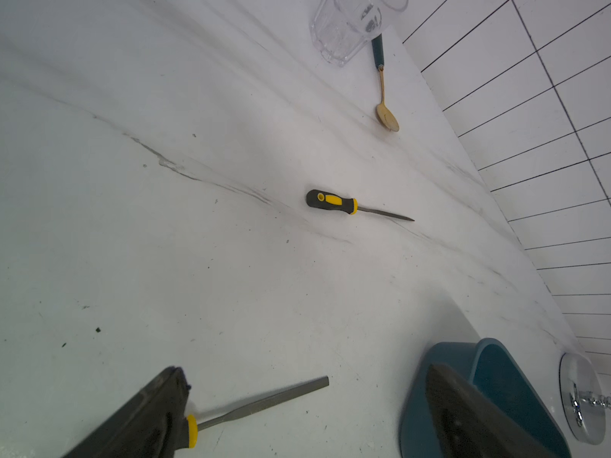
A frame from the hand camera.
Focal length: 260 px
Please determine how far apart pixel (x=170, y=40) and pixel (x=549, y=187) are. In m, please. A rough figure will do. Roughly 0.61 m.
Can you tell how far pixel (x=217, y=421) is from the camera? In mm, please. Approximately 179 mm.
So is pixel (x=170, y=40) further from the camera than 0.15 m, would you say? yes
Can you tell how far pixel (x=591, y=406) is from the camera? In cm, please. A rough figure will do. It's 52 cm away.
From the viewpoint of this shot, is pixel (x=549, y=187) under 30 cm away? no
